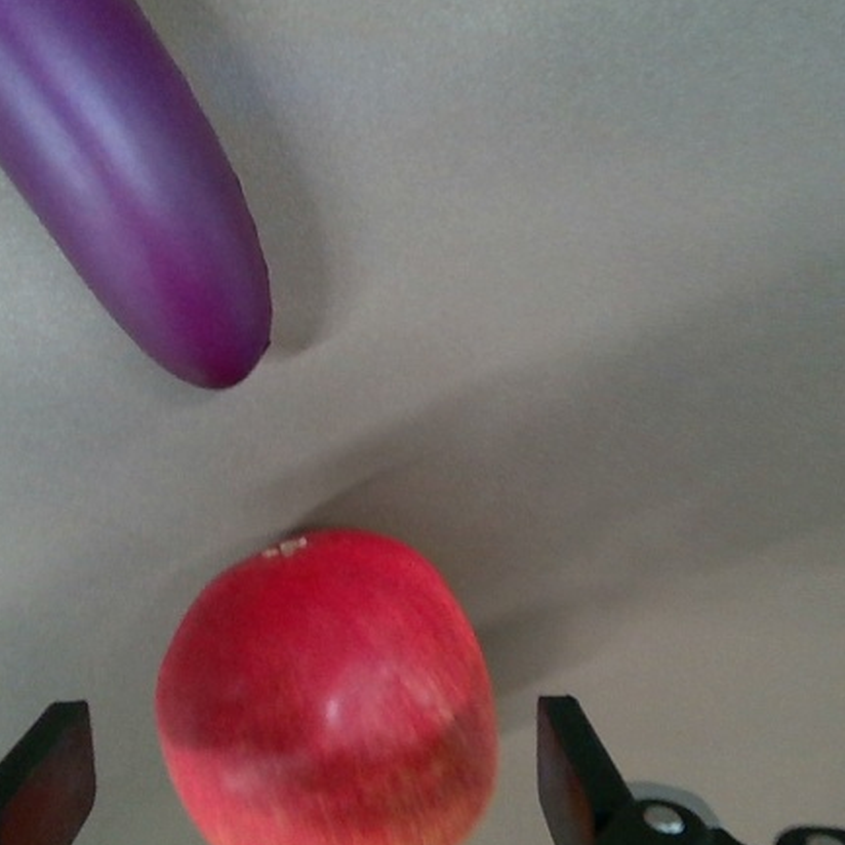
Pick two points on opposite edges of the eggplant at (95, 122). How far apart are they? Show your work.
Real size ~ 3.6 cm
Edge pixels: (17, 186), (171, 61)
Size in the image = sqrt((171 - 17)**2 + (186 - 61)**2) = 198 px
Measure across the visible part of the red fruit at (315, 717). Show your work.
Real size ~ 6.9 cm
Edge pixels: (162, 749), (489, 683)
Size in the image = sqrt((489 - 162)**2 + (749 - 683)**2) = 334 px
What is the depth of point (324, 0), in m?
0.159
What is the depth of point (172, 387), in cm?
18.6
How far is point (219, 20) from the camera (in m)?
0.160
